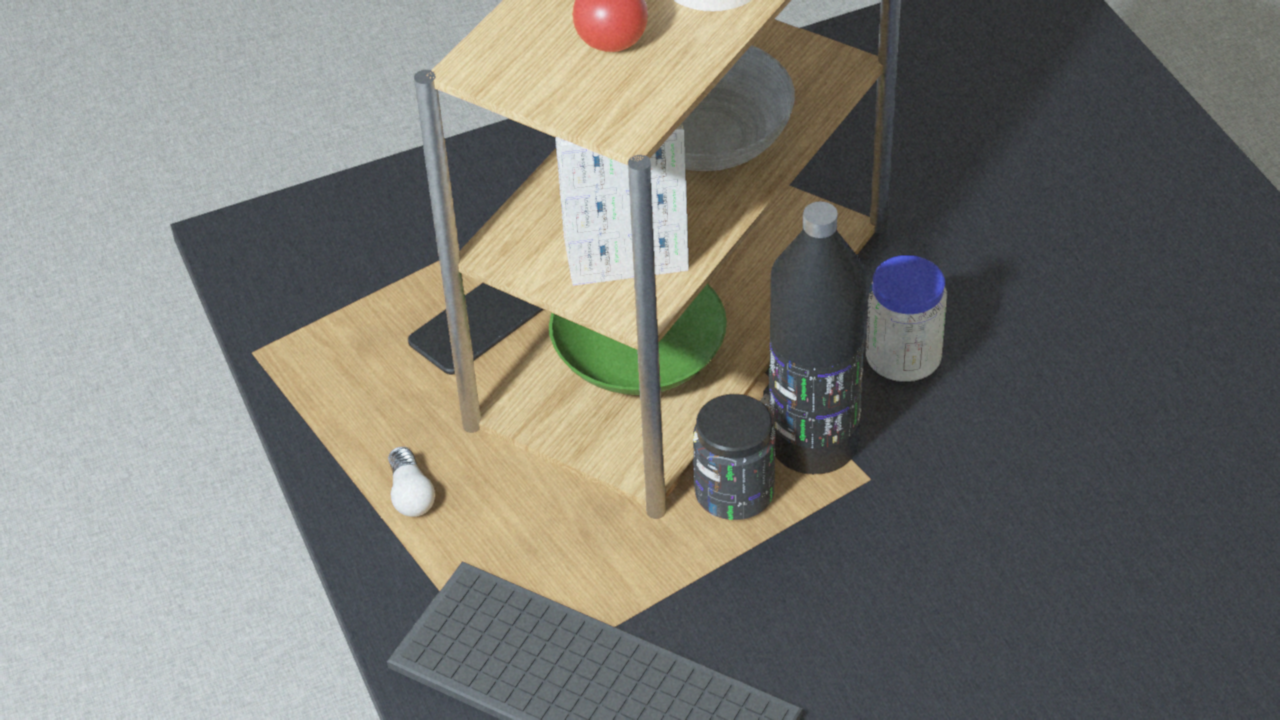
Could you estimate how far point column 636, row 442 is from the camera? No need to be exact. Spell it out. Eight feet.
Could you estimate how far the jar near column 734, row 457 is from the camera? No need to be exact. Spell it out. Seven feet.
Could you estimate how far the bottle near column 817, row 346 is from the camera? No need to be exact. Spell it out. Seven feet.
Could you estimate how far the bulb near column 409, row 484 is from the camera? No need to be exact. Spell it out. Seven feet.
